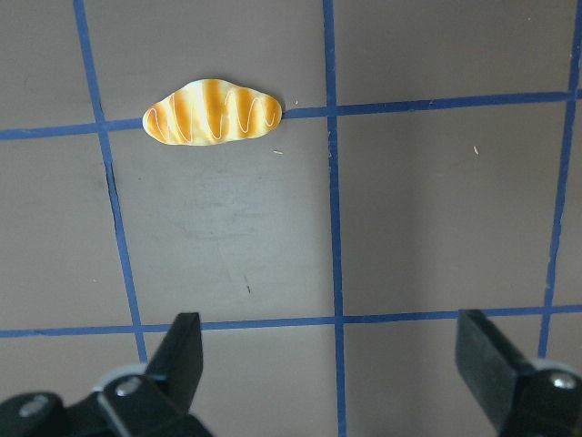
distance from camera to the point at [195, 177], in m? 0.456m
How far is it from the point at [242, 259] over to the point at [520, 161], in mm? 316mm
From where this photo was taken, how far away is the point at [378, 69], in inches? 16.6in
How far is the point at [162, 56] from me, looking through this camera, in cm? 42.2cm
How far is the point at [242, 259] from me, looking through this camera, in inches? 19.0in
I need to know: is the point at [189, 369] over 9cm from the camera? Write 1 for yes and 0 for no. 1
